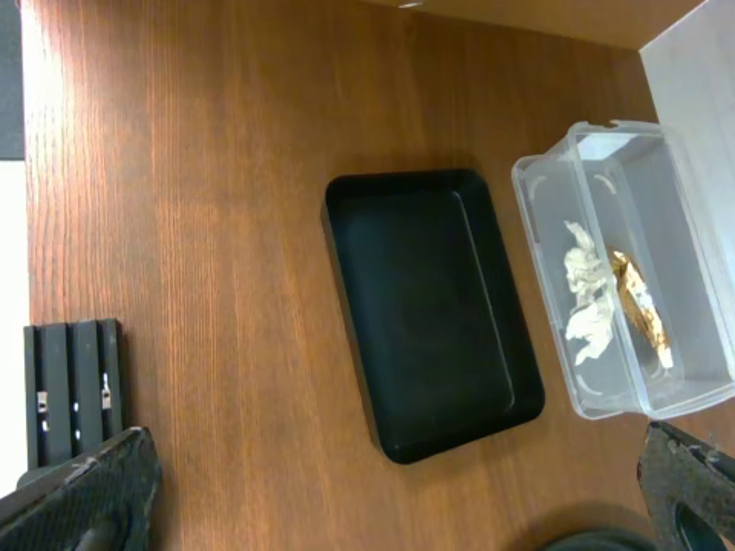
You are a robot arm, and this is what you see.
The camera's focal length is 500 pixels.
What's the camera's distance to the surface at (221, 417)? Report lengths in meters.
0.422 meters

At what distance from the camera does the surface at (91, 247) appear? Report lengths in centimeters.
42.1 centimeters

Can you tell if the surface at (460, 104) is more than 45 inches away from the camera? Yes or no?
no

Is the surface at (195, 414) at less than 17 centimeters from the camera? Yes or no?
no

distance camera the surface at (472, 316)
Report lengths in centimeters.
52.7 centimeters

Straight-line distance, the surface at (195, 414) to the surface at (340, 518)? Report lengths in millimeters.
154 millimeters

